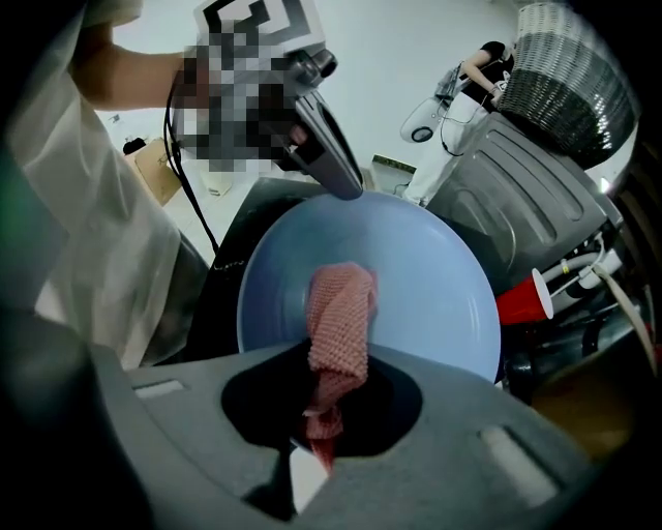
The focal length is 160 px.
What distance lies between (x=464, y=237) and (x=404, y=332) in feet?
0.783

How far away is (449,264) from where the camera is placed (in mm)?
167

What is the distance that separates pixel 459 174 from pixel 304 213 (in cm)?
69.6

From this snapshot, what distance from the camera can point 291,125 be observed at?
8.9 cm

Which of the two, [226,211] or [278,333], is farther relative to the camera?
[226,211]

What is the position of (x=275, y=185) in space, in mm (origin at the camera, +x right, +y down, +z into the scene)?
(-74, -106, 201)

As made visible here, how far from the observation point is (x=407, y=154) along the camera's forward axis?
1456 millimetres

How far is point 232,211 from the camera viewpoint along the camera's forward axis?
1.264 metres

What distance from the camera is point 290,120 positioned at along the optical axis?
8.5 cm

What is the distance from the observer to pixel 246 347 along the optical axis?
79 mm

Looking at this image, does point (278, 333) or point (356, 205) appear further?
point (356, 205)

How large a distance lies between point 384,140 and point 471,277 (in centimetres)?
180.2

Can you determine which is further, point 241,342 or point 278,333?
point 278,333

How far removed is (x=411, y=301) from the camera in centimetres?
15.1

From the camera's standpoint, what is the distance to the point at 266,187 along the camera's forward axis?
19.5cm

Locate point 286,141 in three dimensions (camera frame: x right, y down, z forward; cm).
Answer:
(-3.2, -9.1, 10.0)

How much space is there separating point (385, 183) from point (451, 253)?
1535mm
